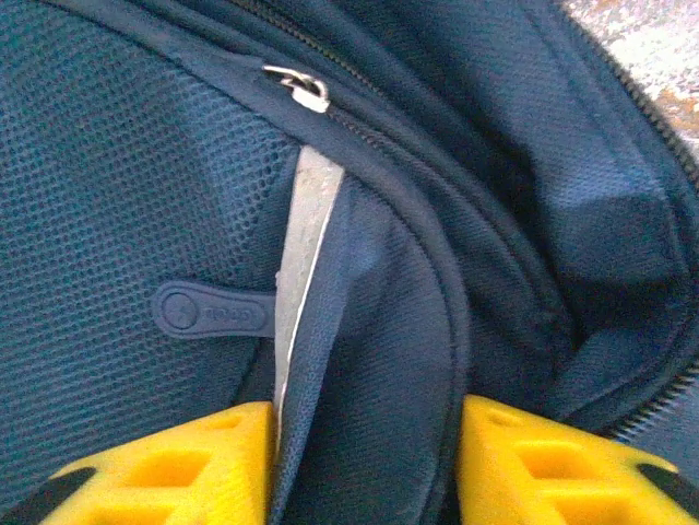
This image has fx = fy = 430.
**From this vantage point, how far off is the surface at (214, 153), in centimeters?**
8.6

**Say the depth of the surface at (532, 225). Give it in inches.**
3.7

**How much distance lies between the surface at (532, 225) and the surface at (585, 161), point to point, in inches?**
0.7

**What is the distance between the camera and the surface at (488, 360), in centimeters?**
9.8

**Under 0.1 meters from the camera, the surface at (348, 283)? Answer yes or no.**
yes

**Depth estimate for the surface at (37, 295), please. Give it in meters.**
0.092

